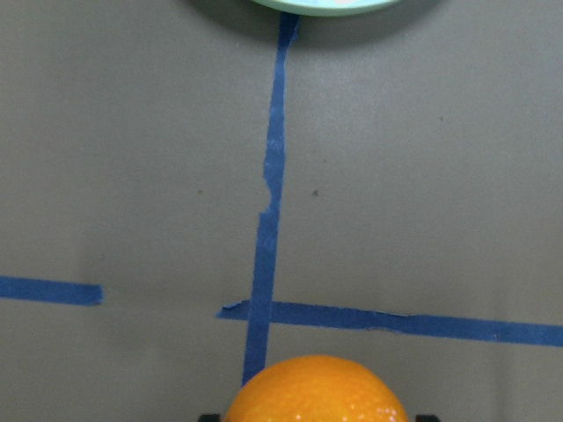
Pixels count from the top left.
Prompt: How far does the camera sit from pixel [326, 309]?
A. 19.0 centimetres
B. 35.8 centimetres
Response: A.

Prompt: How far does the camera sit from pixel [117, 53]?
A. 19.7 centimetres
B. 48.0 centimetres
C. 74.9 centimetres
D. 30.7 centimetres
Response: A.

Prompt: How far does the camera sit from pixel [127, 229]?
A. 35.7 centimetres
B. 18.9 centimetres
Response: B.

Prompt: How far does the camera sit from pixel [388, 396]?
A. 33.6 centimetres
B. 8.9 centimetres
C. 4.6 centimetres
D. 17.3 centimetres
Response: D.

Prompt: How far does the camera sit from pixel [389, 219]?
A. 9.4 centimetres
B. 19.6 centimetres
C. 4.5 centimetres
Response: B.

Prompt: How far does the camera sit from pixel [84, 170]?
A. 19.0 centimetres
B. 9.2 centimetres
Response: A.

